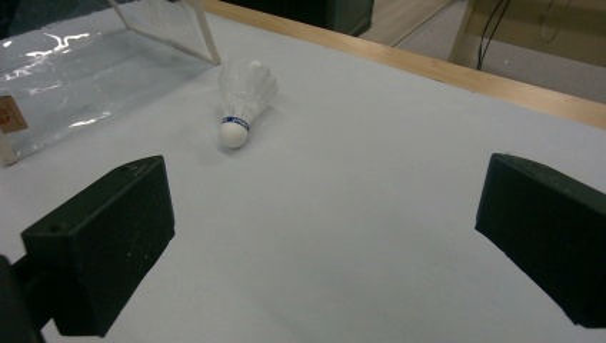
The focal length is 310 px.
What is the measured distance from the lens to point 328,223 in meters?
0.235

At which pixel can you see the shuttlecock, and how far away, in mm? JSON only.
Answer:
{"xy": [245, 105], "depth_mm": 292}

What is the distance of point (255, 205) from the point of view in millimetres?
247

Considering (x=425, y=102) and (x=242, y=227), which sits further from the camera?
(x=425, y=102)

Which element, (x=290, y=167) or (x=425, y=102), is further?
(x=425, y=102)

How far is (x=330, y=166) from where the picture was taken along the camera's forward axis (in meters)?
0.278

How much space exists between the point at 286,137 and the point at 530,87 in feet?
1.100

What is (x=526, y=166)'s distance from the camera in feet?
0.256

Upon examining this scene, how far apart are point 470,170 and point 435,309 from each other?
136mm

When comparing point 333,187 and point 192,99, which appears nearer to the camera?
point 333,187

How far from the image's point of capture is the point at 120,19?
0.517 m

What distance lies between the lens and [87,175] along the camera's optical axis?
26.9 centimetres

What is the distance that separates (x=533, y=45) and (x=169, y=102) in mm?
1436

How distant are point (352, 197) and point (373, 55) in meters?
0.308

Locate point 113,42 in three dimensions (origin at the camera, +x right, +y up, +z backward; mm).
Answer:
(-278, 190, -454)

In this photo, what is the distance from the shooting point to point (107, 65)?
1.330 feet

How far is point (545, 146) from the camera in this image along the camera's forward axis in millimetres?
293

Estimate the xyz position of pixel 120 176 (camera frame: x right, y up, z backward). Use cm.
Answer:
(-4.3, -0.1, -7.3)
